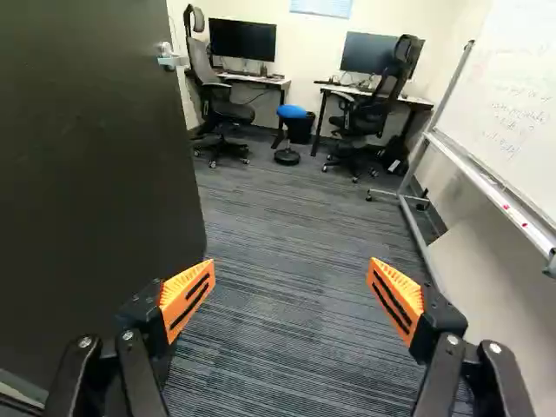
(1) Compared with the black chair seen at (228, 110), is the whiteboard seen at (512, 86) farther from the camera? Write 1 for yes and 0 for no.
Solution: 0
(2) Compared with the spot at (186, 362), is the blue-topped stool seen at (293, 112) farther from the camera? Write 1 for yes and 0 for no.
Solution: 1
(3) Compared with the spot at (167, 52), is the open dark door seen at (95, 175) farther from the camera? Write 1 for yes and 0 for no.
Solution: 0
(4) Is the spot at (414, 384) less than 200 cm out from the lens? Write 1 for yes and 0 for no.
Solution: 1
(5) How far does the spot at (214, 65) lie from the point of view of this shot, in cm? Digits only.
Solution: 286.3
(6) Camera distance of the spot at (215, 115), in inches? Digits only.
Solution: 78.0
